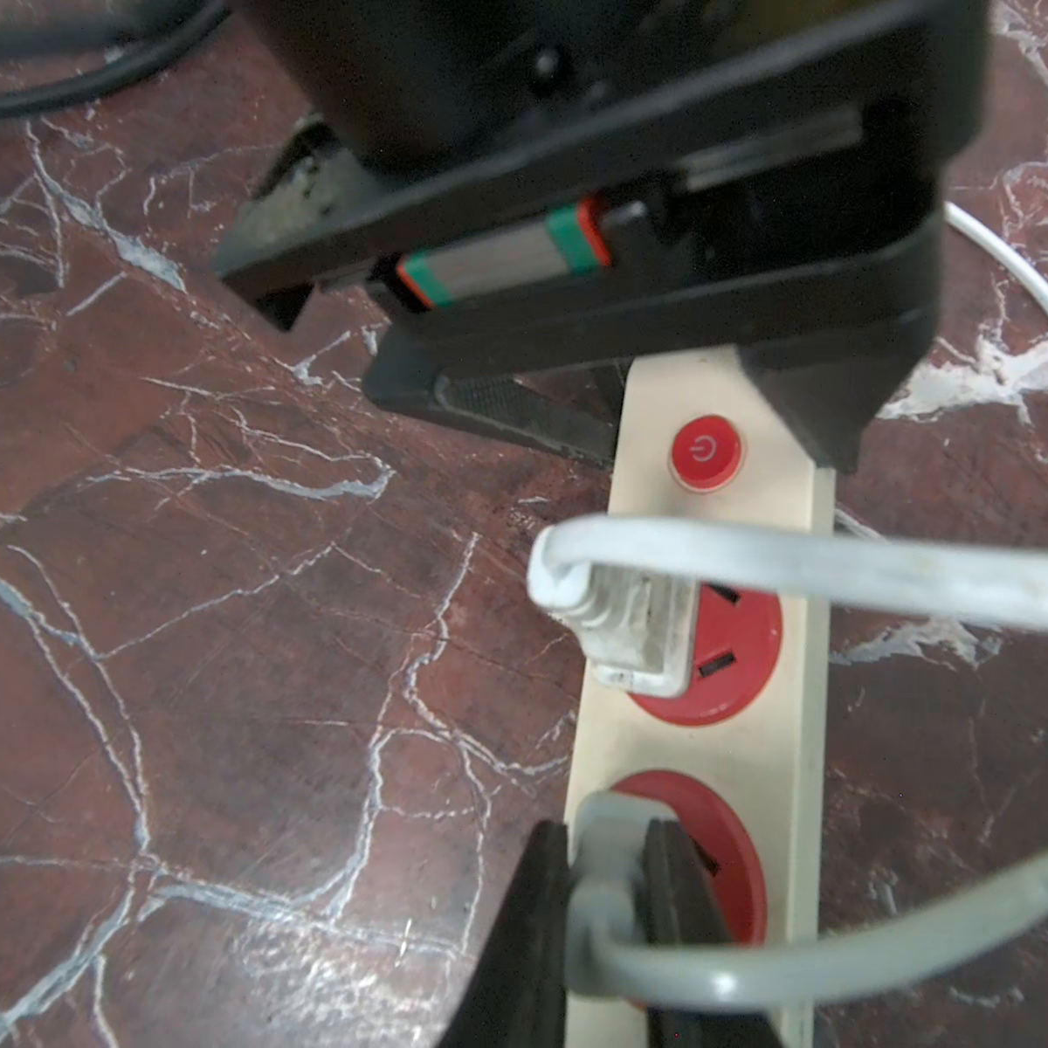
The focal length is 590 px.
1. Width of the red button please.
about 16 mm
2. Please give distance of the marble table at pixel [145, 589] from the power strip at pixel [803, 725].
about 176 mm
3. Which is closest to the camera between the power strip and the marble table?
the power strip
